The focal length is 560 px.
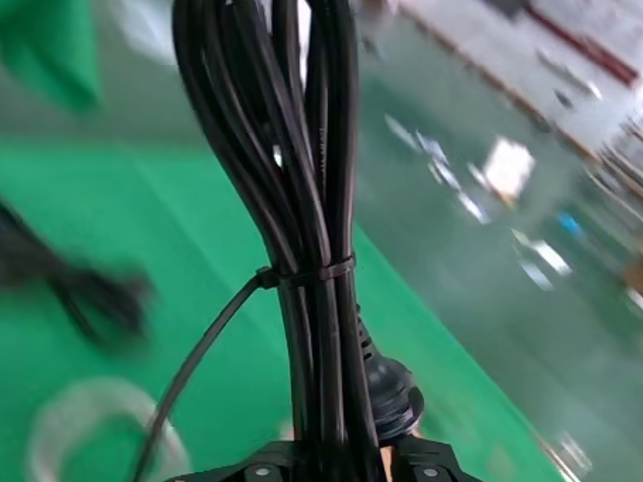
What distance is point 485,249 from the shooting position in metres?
3.298

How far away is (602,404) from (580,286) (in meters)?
1.163

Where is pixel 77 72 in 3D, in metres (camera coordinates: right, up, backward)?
(-0.538, 0.371, -1.224)

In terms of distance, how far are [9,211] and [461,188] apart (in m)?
3.581

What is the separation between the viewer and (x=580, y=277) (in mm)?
3775

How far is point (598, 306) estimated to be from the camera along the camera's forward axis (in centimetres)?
358.4

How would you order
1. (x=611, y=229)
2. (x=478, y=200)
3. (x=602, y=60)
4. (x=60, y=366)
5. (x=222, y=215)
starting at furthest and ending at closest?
1. (x=602, y=60)
2. (x=611, y=229)
3. (x=478, y=200)
4. (x=222, y=215)
5. (x=60, y=366)

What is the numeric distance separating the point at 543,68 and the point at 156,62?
16.879 ft

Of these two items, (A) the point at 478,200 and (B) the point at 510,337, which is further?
(A) the point at 478,200

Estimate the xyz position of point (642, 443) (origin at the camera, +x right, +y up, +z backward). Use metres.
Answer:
(1.552, -0.978, -2.621)

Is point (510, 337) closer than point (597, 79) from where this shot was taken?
Yes

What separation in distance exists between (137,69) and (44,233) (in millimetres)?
2221

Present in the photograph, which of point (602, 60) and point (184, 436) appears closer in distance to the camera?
point (184, 436)

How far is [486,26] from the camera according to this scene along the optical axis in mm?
6560

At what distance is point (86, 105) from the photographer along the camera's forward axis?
50.06 inches

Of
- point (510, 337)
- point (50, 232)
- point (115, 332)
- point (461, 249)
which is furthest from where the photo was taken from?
point (461, 249)

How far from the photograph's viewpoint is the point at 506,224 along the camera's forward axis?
12.342ft

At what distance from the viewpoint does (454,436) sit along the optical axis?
0.583 meters

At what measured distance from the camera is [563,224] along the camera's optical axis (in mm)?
4438

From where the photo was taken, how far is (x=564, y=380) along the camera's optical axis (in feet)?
8.707

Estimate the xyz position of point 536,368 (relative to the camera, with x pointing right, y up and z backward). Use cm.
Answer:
(102.4, -60.5, -260.9)

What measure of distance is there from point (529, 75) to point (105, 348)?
6942 millimetres

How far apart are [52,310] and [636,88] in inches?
267.85
